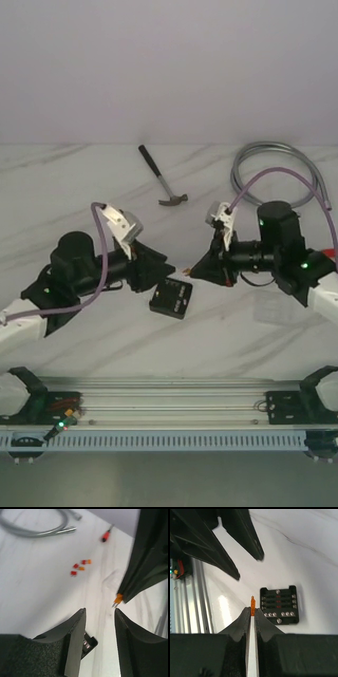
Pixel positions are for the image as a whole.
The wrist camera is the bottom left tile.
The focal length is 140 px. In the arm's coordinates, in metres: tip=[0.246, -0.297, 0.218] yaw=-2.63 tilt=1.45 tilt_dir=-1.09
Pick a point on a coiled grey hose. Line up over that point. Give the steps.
Coiled grey hose: pixel (40, 533)
Spot straight below the gripper: (72, 648)
Error right in the picture ≈ -0.145 m
Error up in the picture ≈ 0.350 m
Picture right, in the arm's axes = (cos(yaw), sin(yaw)) = (cos(-2.63), sin(-2.63)) = (-0.872, -0.490)
Picture up, in the arm's axes = (-sin(yaw), cos(yaw)) = (0.490, -0.872)
Move = error right × picture right + error up × picture up = -0.145 × (-0.872, -0.490) + 0.350 × (0.490, -0.872) = (0.298, -0.234) m
Goal = tip + move = (0.246, -0.297) + (0.298, -0.234) = (0.544, -0.531) m
Length of the move = √(0.298² + (-0.234)²) = 0.379 m
Lined up before moving (within 0.02 m)? 0.379 ≥ 0.02, so no
